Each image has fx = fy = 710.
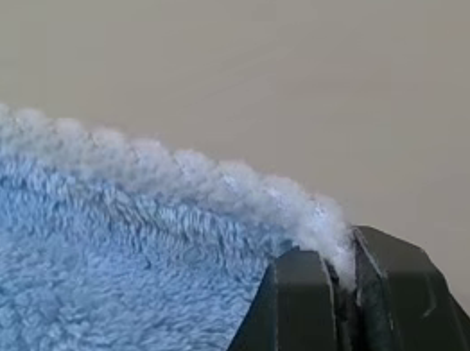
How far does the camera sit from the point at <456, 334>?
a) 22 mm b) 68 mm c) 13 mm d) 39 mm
b
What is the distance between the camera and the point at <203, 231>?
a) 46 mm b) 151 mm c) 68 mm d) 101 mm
d
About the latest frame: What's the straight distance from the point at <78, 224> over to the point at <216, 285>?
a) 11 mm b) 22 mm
b
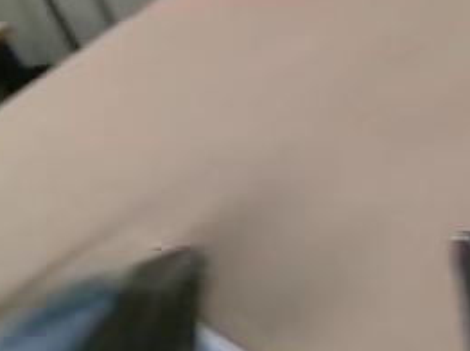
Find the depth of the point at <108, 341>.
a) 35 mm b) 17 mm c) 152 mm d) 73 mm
d
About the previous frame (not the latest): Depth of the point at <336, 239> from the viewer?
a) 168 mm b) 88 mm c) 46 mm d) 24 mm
b
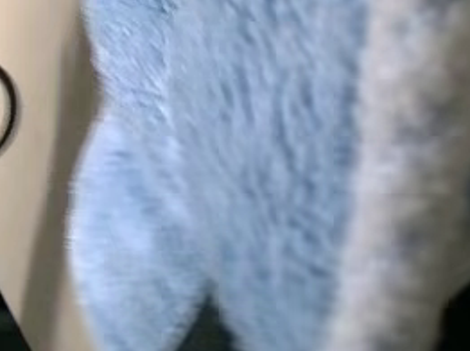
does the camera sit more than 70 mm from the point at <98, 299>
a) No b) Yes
b
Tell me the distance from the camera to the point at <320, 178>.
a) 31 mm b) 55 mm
b
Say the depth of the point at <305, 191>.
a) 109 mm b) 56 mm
b
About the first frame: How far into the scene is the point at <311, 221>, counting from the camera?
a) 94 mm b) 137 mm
a
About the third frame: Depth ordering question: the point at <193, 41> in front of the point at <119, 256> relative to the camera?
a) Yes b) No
a
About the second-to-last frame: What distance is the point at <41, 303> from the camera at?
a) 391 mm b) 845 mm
a
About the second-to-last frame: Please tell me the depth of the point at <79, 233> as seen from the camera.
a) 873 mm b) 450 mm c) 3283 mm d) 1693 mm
b
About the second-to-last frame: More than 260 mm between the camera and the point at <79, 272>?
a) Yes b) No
a
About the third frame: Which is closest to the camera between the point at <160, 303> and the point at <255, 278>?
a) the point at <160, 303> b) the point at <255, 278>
b
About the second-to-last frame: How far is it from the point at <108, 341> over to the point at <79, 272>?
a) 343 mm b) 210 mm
a
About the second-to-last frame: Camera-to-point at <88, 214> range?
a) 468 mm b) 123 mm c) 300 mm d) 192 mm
a
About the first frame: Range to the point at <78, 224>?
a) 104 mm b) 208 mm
a
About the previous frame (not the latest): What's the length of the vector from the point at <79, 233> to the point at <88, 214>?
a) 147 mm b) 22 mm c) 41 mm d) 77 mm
b
